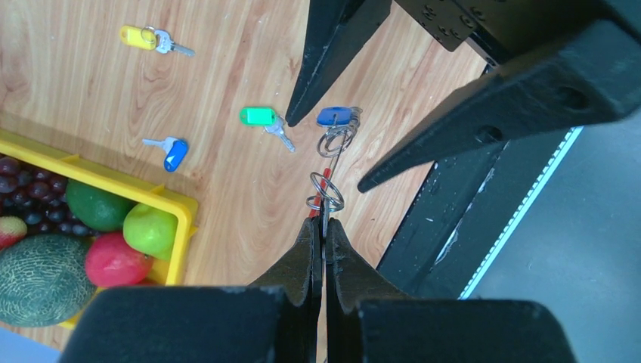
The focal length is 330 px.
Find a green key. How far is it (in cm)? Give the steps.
Position in the image: (257, 116)
Opposite edges: (239, 116), (276, 116)
Span in pixels = 276 - 239 = 37 px
Physical span ≈ 4.7 cm
Distance from the camera = focal length * physical span / span in pixels = 330 * 4.7 / 37 = 41.9 cm
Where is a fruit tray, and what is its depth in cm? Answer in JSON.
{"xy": [65, 164], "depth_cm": 39.4}
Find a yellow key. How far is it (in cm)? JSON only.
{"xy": [137, 37], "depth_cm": 39.1}
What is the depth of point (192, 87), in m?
0.408
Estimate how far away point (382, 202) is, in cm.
42.6
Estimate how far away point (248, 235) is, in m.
0.461
